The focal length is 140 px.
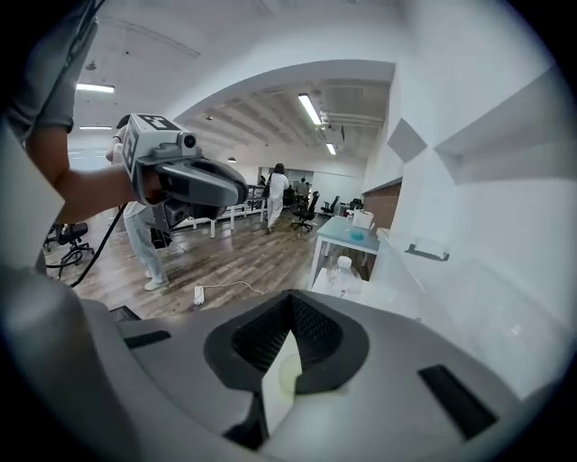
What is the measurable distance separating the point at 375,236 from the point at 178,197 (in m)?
1.796

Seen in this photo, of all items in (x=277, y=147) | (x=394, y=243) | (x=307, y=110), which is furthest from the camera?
(x=277, y=147)

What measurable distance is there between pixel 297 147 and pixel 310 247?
4.664 meters

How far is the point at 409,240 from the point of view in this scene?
367 millimetres

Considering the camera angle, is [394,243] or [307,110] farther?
[307,110]

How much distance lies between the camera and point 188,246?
2.162 metres

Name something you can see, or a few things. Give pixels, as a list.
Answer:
- see-through plastic basket (483, 297)

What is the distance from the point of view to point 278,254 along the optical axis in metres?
2.477

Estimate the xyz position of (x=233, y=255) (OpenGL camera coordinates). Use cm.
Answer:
(-92.3, -45.3, -216.9)

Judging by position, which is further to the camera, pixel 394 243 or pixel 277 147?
pixel 277 147

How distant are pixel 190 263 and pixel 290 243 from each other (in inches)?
78.76

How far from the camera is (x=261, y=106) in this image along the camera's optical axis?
10.600 feet

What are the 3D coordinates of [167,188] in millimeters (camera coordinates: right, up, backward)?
(-149, 49, -130)

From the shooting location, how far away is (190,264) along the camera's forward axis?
5.569 ft

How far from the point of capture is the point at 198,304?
44.32 inches

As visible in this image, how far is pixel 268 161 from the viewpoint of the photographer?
5.754 metres

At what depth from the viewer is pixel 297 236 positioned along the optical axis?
138.45 inches

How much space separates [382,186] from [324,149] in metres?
4.279
